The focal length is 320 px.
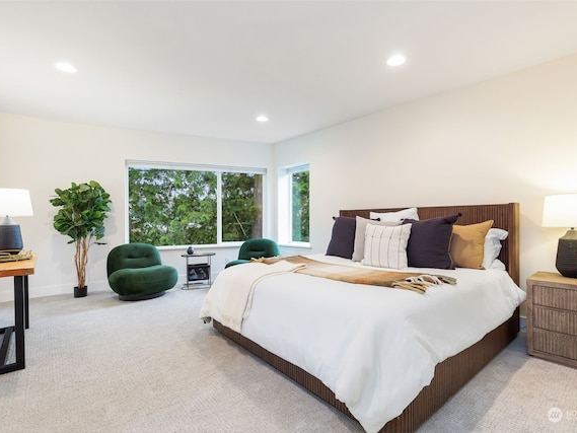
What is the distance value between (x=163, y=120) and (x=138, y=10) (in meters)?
2.54

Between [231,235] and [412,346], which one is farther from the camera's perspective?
[231,235]

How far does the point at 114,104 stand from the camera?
12.7 ft

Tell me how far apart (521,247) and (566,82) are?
1473 mm

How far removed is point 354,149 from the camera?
14.6 ft

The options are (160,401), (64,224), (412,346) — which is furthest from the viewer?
(64,224)

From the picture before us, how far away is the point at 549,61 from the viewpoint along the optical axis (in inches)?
106

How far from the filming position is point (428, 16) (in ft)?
6.95

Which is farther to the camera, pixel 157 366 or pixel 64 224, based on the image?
pixel 64 224

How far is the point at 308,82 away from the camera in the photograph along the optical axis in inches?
126

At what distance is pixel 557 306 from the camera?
229 centimetres

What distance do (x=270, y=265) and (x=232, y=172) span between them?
345cm

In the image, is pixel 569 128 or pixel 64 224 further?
pixel 64 224

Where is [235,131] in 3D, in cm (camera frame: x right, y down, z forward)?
(-85, -138, 516)

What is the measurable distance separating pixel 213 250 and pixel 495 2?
16.4 feet

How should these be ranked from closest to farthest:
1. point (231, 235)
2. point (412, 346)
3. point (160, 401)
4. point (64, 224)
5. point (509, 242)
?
point (412, 346) → point (160, 401) → point (509, 242) → point (64, 224) → point (231, 235)

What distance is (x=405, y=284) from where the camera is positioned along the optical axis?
1.94 metres

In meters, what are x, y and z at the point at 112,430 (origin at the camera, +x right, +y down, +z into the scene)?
(-0.90, 1.10, 1.65)

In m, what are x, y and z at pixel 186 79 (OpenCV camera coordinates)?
(-1.01, -1.36, 3.17)

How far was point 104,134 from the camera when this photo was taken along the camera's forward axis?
15.9ft

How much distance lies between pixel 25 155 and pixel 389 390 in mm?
5243

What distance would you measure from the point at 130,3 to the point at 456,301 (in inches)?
110

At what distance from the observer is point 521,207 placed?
2871mm
